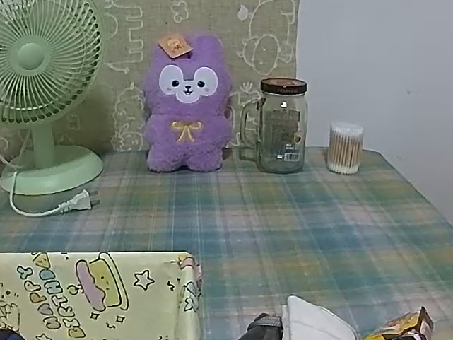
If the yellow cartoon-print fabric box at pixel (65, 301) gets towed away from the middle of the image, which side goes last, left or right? right
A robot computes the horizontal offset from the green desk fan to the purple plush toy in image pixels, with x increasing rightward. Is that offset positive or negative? positive
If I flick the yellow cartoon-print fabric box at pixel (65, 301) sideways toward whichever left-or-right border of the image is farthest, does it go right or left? right
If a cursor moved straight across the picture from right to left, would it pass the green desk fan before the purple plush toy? no
